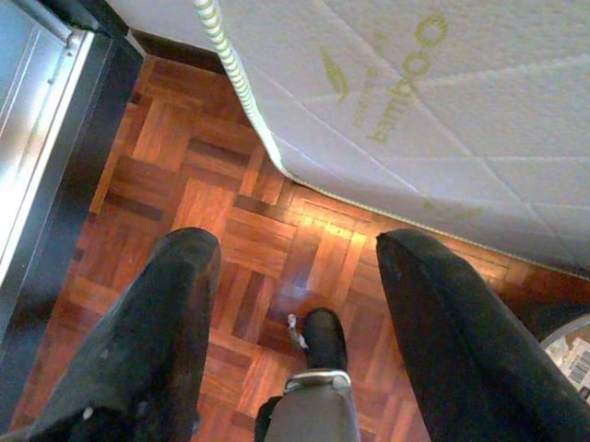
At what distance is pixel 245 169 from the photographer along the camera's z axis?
69.5 cm

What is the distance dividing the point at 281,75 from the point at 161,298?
21.4 centimetres

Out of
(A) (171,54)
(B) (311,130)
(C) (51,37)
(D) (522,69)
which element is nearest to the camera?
(D) (522,69)

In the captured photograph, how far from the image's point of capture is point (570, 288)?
0.614 metres

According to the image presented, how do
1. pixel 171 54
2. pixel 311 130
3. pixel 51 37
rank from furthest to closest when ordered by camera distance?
pixel 171 54 → pixel 51 37 → pixel 311 130

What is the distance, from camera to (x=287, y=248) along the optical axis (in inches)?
26.61

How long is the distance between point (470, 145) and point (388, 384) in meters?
0.528

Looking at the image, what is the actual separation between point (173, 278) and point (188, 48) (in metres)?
0.699

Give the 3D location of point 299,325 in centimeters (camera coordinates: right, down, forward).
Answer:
(0.7, 19.3, 66.4)

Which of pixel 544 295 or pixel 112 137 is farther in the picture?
pixel 112 137

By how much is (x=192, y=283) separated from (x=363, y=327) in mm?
621

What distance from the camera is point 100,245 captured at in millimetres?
712

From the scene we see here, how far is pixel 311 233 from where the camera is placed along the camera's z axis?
673 mm

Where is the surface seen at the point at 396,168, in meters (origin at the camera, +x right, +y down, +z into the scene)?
(0.091, -0.044, 0.337)

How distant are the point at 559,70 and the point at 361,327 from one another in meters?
0.564

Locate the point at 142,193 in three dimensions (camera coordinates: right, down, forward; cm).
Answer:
(-29.3, -4.4, 71.4)

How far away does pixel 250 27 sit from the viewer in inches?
8.40

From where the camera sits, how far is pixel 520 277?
2.058 ft

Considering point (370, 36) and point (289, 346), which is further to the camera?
point (289, 346)

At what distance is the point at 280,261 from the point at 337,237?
11.1 centimetres

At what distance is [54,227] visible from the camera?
2.122 ft

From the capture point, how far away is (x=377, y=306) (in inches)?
25.66
